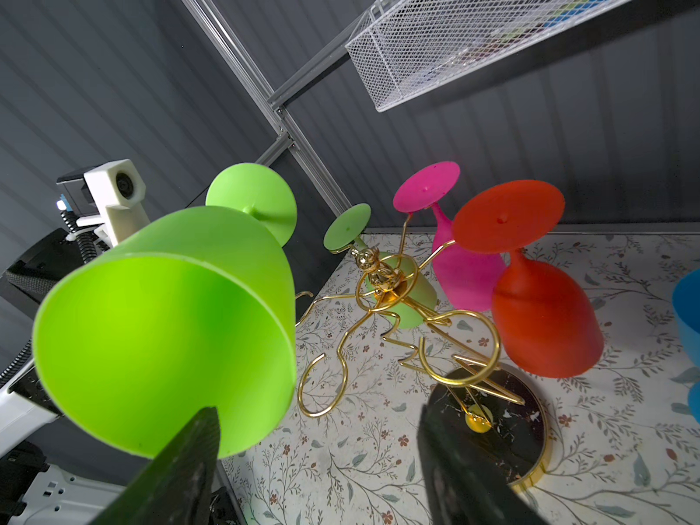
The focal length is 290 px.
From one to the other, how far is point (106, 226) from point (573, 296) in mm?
404

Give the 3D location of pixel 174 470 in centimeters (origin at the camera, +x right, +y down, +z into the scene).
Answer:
(-4.1, 4.5, 6.5)

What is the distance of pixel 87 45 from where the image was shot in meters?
0.55

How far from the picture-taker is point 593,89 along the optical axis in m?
0.43

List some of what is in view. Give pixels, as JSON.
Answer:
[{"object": "red glass", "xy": [547, 317]}, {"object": "pink glass", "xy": [464, 273]}]

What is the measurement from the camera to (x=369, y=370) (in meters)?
0.61

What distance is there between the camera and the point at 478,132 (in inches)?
22.34

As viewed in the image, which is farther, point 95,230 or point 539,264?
point 539,264

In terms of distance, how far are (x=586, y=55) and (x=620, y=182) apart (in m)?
0.20

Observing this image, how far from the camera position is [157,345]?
12.6 centimetres

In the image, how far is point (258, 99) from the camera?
0.79m

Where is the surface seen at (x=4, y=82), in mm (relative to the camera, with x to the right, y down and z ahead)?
(-652, -320, 479)

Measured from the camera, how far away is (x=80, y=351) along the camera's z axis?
0.320 ft

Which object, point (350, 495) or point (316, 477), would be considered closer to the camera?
point (350, 495)

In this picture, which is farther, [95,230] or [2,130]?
[2,130]

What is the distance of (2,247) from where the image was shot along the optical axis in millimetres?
498

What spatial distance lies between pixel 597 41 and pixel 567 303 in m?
0.34

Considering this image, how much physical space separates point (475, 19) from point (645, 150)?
0.31 metres
